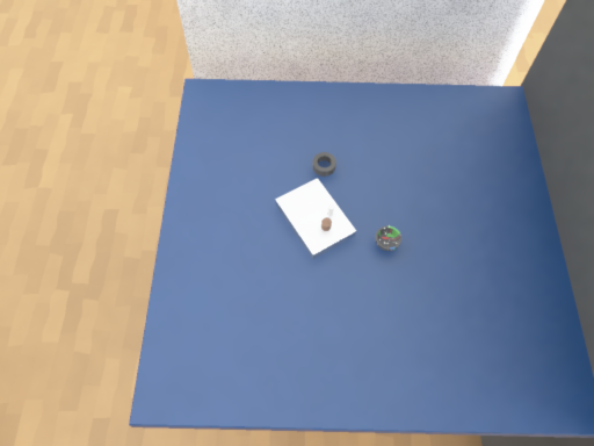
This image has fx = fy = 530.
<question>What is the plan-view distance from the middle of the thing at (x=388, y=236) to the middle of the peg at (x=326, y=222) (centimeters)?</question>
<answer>12.9</answer>
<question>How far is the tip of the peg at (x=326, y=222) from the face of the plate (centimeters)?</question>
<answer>1.9</answer>
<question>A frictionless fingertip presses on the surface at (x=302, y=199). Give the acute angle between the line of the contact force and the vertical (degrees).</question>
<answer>0</answer>
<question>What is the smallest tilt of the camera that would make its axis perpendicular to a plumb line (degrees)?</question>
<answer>61</answer>
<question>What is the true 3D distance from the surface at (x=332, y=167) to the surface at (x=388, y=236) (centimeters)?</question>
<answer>19.5</answer>
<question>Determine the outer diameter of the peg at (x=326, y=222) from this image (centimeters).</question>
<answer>2.2</answer>
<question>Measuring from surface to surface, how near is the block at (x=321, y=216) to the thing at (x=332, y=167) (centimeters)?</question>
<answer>2.3</answer>
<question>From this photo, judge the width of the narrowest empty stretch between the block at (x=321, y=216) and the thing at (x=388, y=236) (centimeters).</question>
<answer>4.0</answer>
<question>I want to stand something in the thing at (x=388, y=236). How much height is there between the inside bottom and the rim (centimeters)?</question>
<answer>1.6</answer>
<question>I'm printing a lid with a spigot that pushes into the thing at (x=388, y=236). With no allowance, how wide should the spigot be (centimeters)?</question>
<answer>4.6</answer>
